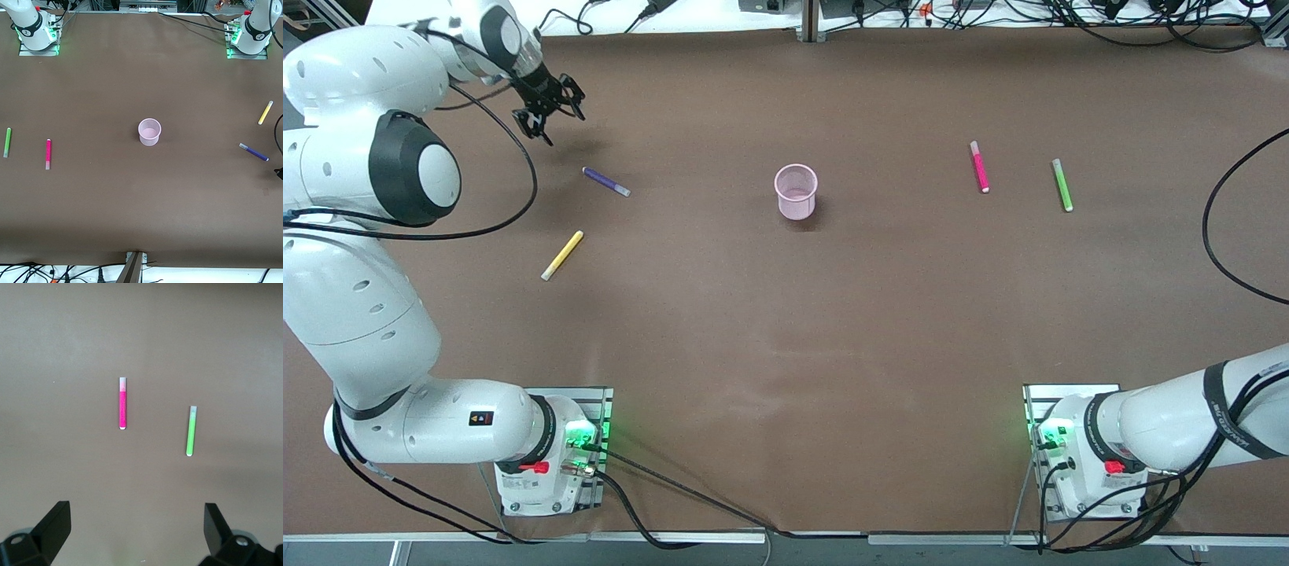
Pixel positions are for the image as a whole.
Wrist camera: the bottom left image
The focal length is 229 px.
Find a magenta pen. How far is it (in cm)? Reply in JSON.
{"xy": [122, 402], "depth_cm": 58.7}
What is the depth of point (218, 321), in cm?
55.4
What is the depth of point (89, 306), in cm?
55.1
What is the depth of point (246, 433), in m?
0.601
